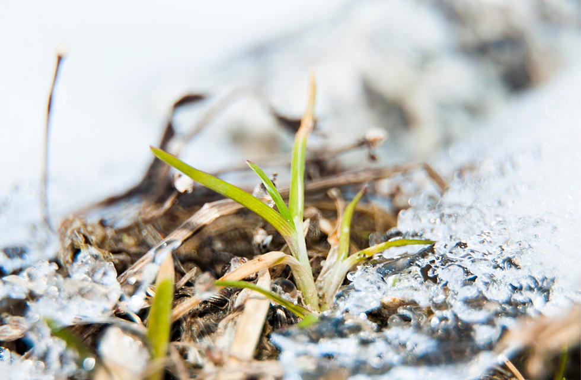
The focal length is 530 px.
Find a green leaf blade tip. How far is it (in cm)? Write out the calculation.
Pixel: (229, 192)
Edge pixels: (150, 148), (293, 228)
Span in pixels = √((293 − 150)² + (228 − 148)²) = 164 px
Real span ≈ 3.0 cm
Distance = focal length × real span / span in pixels = 530 × 3.0 / 164 = 9.7 cm
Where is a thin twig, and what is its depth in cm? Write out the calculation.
Pixel: (45, 152)
Edge pixels: (45, 225), (60, 49)
Span in pixels = √((60 − 45)² + (225 − 49)²) = 177 px
Real span ≈ 3.7 cm
Distance = focal length × real span / span in pixels = 530 × 3.7 / 177 = 11.1 cm
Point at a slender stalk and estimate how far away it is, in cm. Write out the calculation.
Pixel: (299, 174)
Edge pixels: (301, 263), (312, 73)
Span in pixels = √((312 − 301)² + (263 − 73)²) = 190 px
Real span ≈ 3.8 cm
Distance = focal length × real span / span in pixels = 530 × 3.8 / 190 = 10.6 cm
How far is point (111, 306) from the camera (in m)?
0.093
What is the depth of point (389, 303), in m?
0.097
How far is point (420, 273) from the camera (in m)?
0.102
